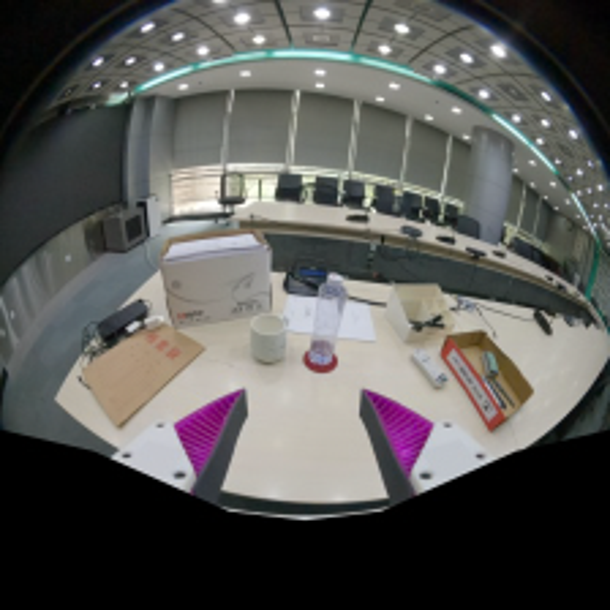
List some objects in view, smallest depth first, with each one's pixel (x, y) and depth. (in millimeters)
- white power strip: [434, 374]; 563 mm
- white mug: [268, 330]; 614 mm
- white paper sheet: [213, 246]; 634 mm
- white cardboard box: [227, 287]; 647 mm
- cream open box: [407, 303]; 749 mm
- white paper sheet: [300, 311]; 792 mm
- black office chair: [467, 224]; 2978 mm
- black office chair: [232, 186]; 4489 mm
- black office chair: [290, 186]; 4535 mm
- black office chair: [385, 200]; 4640 mm
- black office chair: [325, 191]; 4660 mm
- black office chair: [352, 194]; 4840 mm
- black office chair: [412, 202]; 4943 mm
- black office chair: [431, 205]; 5163 mm
- black office chair: [450, 213]; 5253 mm

